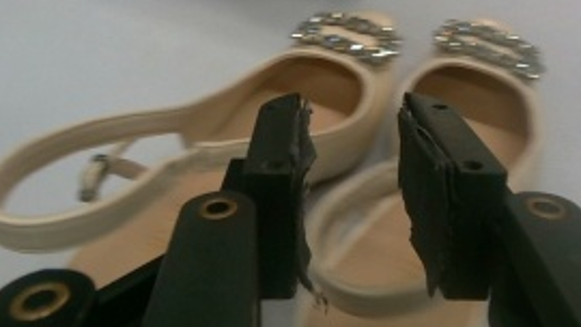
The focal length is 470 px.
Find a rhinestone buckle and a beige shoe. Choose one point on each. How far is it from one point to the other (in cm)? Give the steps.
Rhinestone buckle: at (375, 54), depth ≈ 25.0 cm
Beige shoe: at (334, 67), depth ≈ 25.0 cm
Difference in the image plane ≈ 2.3 cm
Depth difference = 25.0 - 25.0 = 0.0 cm
Total distance = √(difference in the image plane² + depth difference²) = √(2.3² + 0.0²) = 2.3 cm
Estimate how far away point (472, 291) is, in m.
0.079
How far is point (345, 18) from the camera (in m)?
0.271
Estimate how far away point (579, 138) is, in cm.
26.1
